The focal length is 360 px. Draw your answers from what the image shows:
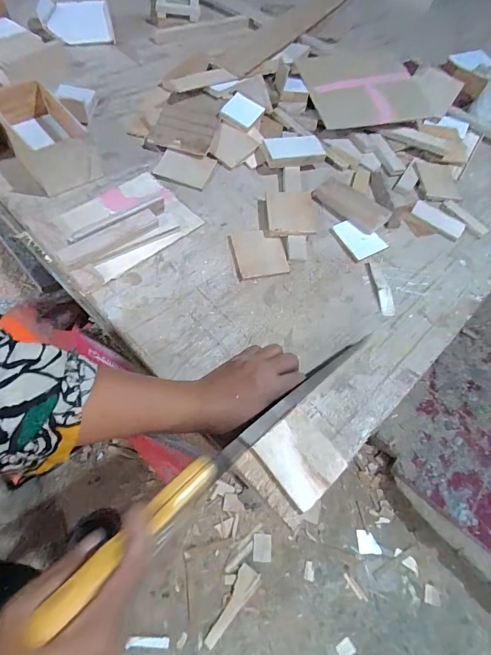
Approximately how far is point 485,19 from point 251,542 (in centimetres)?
167.5

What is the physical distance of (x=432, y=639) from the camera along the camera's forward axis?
2.863 feet

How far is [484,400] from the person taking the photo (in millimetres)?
1103

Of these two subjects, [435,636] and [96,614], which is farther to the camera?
[435,636]

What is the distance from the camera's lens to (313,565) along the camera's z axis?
0.934m

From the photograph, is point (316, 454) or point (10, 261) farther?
point (10, 261)

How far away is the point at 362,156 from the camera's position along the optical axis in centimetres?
66.0

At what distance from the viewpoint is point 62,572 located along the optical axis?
237 millimetres

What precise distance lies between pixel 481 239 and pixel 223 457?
55.1cm

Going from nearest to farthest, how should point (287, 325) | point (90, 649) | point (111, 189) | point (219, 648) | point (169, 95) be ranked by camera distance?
point (90, 649) → point (287, 325) → point (111, 189) → point (169, 95) → point (219, 648)

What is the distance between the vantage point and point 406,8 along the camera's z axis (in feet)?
3.470

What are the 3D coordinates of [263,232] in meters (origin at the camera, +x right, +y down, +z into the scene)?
(0.028, -0.144, 0.537)

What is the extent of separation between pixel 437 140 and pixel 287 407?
2.045ft

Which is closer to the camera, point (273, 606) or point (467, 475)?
point (273, 606)

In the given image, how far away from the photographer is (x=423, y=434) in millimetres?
1026

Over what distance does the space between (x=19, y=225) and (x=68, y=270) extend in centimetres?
12.6

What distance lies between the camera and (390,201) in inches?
24.48

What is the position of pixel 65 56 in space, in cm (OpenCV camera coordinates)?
(-34.5, -51.8, 68.1)

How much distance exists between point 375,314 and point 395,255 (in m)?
0.129

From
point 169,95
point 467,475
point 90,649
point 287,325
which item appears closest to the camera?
point 90,649

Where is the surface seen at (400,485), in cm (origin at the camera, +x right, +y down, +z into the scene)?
(42.3, 42.9, 96.9)

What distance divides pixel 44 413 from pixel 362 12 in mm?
1311

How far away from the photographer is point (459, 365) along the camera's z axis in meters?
1.158
